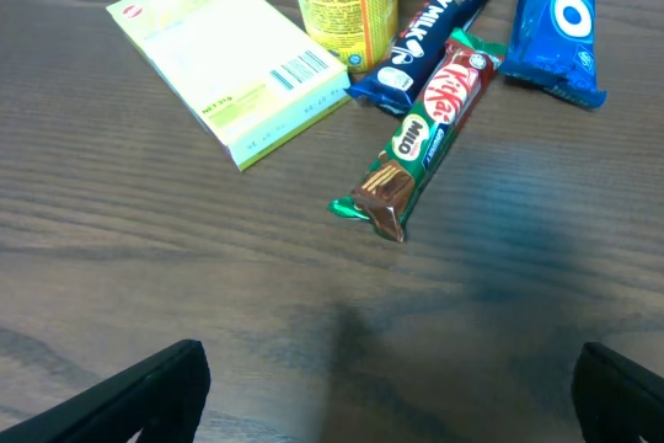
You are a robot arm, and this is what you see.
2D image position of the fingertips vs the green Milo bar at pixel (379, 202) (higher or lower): Lower.
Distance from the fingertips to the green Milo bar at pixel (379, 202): 9.8cm.
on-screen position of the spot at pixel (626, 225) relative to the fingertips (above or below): Above.
